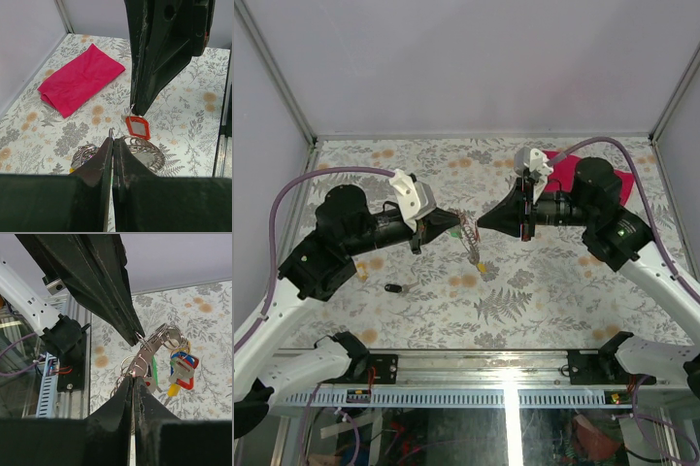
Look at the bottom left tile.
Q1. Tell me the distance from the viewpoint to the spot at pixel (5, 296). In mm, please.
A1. 468 mm

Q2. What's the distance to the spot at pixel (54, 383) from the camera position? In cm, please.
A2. 59.3 cm

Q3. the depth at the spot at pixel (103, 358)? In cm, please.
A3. 61.4 cm

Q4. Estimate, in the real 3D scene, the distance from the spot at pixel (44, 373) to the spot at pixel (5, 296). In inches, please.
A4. 9.2 in

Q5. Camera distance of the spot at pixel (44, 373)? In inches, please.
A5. 24.6 in

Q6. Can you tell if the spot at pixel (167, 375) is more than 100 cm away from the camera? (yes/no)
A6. no

